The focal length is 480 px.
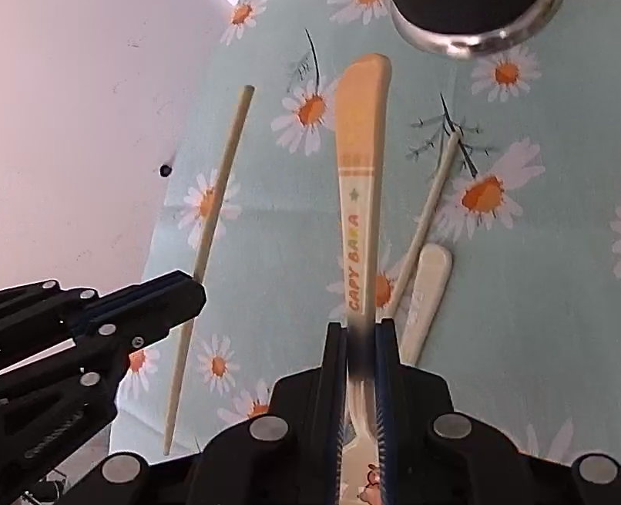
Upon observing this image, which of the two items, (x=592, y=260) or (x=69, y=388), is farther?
(x=592, y=260)

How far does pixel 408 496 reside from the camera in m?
0.068

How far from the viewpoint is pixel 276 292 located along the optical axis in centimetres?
28.4

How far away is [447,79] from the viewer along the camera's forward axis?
0.841 feet

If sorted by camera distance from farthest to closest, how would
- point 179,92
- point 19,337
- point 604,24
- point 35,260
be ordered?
point 179,92 → point 35,260 → point 604,24 → point 19,337

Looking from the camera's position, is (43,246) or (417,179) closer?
(417,179)

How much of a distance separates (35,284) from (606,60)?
315 millimetres

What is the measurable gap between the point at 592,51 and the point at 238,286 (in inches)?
10.12

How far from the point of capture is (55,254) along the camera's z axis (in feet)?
4.404

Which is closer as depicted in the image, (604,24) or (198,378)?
(604,24)

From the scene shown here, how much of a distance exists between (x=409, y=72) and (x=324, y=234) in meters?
0.113

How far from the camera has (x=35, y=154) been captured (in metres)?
1.224

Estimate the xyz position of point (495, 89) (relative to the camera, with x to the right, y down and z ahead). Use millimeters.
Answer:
(102, -91, 238)

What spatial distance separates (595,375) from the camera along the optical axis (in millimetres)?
178

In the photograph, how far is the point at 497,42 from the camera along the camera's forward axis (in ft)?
0.786

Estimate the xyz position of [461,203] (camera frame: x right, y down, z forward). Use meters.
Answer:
(0.078, -0.025, 0.234)

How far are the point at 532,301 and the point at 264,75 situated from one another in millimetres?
254

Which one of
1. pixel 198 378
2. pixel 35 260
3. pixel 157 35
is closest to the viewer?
pixel 198 378

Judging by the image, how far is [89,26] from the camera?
4.137 feet

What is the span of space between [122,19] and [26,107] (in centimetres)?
44.5

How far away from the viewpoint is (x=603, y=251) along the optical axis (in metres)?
0.188

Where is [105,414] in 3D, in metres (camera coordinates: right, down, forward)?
(-0.071, 0.056, 0.145)

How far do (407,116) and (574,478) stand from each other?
0.236 metres
